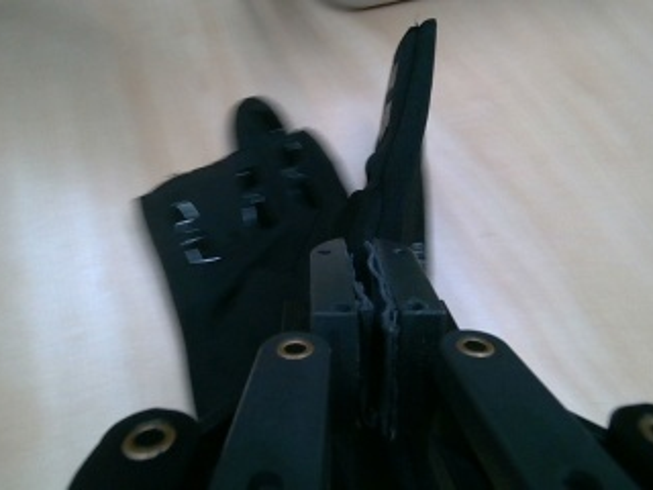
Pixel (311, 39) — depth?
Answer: roughly 0.28 m
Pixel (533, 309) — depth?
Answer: roughly 0.22 m
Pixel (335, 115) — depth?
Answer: roughly 0.25 m
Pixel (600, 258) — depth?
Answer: roughly 0.24 m
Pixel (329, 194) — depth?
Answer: roughly 0.21 m
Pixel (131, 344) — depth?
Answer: roughly 0.18 m
